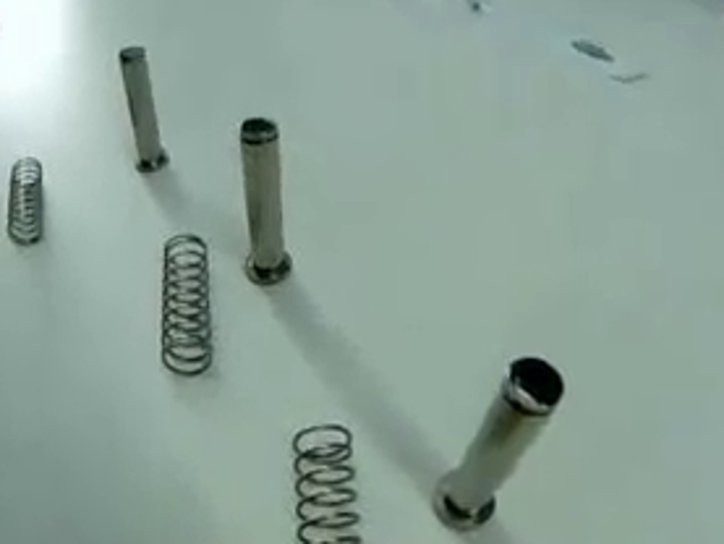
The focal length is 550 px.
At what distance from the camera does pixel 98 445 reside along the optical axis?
13.9 centimetres

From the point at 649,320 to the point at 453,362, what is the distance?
3.36 inches

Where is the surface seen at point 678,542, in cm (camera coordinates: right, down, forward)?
(9.4, 7.6, 12.7)

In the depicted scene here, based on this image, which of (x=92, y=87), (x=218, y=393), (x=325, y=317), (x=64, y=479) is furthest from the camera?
(x=92, y=87)

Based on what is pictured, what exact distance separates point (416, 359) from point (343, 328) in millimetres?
26

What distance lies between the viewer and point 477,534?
129mm

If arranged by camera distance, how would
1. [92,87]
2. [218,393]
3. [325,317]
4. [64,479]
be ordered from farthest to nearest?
[92,87] → [325,317] → [218,393] → [64,479]

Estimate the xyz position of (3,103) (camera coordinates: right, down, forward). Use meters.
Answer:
(-0.235, -0.119, 0.298)

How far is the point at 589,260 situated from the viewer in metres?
0.213

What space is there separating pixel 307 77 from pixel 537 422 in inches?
10.76

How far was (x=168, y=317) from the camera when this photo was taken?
0.576ft

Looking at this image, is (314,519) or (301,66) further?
(301,66)

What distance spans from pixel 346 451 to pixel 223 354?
0.165ft

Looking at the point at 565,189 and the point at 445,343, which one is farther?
the point at 565,189

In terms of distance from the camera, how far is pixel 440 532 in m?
0.130

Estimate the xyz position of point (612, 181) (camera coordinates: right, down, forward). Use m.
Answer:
(0.129, -0.049, 0.260)

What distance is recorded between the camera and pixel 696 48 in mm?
513

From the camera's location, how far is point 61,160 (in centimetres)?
24.5

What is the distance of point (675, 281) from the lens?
0.685ft

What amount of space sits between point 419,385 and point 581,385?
0.055m

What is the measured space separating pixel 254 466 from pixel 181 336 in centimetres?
5.4

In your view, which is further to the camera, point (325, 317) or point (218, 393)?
point (325, 317)

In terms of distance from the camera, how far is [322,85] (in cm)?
31.0
